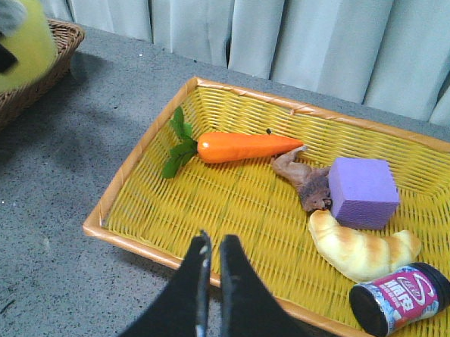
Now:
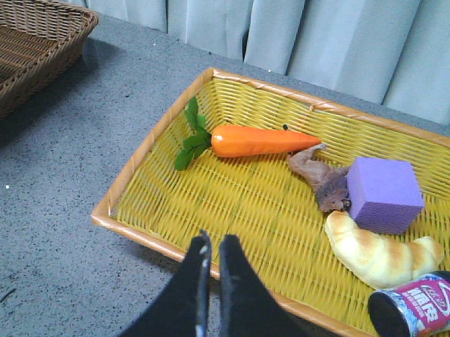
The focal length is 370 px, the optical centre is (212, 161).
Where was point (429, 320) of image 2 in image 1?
[405, 310]
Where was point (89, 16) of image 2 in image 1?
[75, 31]
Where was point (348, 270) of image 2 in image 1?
[331, 266]
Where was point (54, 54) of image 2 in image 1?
[43, 70]
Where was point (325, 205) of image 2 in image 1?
[307, 205]
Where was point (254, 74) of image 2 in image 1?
[238, 80]
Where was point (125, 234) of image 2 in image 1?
[117, 242]
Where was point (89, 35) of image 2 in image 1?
[76, 50]
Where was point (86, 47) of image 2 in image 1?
[74, 61]
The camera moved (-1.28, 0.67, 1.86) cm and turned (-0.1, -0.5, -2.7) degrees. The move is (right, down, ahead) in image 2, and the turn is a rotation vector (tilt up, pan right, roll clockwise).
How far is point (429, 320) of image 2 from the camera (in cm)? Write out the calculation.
In image 1: (405, 310)
Lens distortion: small
With the camera's turn undone = (405, 310) rotated by (0.1, 0.5, 2.7) degrees = (402, 319)
Parallax in x = 402 - 429 = -27 px
Pixels from centre = 402 - 212 = 190 px
Depth = (focal length * move right - pixels from centre * move ahead) / parallax = (370 * (-1.28) - 190 * 1.86) / (-27) = (-473.6 - 353.4) / (-27) = -827 / (-27) = 30.6 cm
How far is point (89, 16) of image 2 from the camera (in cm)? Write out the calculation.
In image 1: (75, 31)
Lens distortion: small
With the camera's turn undone = (75, 31) rotated by (0.1, 0.5, 2.7) degrees = (85, 24)
Parallax in y = 24 - 16 = 8 px, too small to triangulate
Estimated depth: about 57.6 cm
